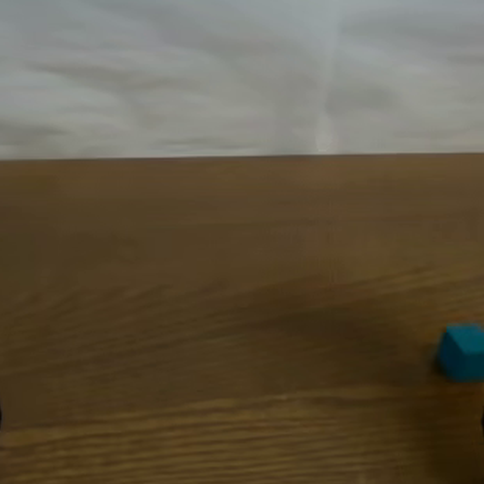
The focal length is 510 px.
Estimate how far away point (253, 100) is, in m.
0.63
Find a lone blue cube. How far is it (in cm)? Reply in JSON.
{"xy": [466, 353], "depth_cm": 33.2}
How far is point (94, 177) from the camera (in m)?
0.58
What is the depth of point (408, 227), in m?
0.53
